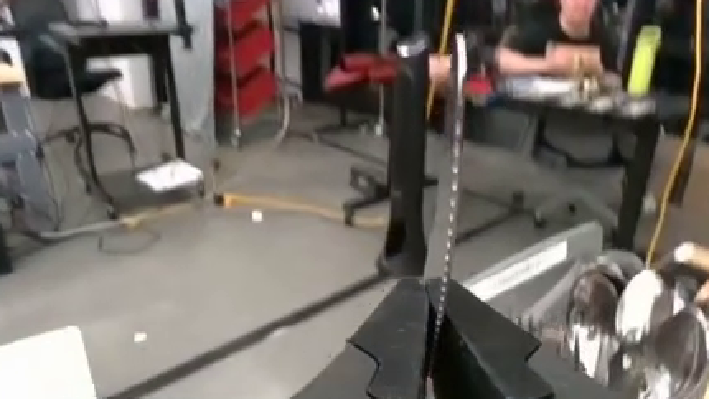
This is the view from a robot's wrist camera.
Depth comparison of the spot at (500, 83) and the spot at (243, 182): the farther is the spot at (243, 182).
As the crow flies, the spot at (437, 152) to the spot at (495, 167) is forty-three centimetres.
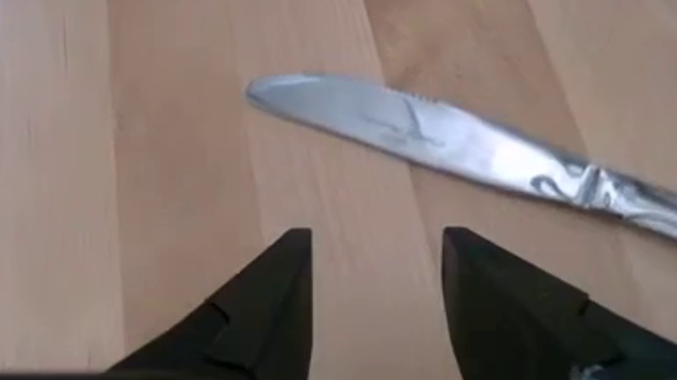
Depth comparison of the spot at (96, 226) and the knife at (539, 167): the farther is the spot at (96, 226).
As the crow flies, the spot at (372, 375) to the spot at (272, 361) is nine centimetres.
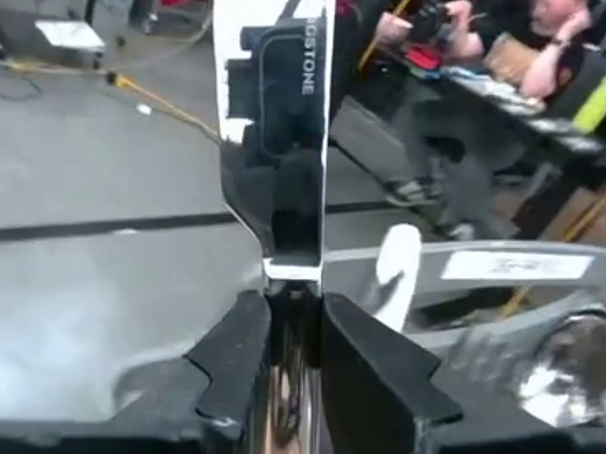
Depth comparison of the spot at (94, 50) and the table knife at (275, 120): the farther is the spot at (94, 50).
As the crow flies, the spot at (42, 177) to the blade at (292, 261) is two hundred nine centimetres.
